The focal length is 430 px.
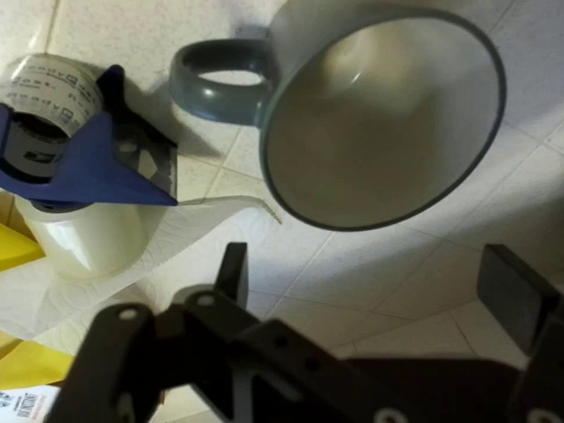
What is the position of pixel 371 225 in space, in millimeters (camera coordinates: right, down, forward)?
(41, 6, 200)

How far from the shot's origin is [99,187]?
0.674 feet

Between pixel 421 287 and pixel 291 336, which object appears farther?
pixel 421 287

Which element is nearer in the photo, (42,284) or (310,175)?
(310,175)

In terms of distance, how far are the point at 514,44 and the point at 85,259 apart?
0.285 metres

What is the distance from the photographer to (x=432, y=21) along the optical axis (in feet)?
0.485

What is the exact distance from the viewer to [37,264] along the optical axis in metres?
0.257

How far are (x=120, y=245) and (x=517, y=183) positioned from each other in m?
0.309

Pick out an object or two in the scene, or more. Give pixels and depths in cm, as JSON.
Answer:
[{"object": "blue tape dispenser", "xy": [90, 161], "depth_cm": 19.6}]

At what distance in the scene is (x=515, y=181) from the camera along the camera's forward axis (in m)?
0.352

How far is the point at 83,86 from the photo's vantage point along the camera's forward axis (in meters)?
0.213

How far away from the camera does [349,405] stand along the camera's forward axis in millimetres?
71

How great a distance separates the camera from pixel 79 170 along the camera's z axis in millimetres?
198

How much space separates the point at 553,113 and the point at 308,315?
10.41 inches

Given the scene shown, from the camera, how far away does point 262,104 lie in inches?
6.14

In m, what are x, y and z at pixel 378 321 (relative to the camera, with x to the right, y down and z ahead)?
(0.101, 0.115, 0.453)

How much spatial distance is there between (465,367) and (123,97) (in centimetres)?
21.4

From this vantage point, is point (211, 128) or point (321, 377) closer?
point (321, 377)
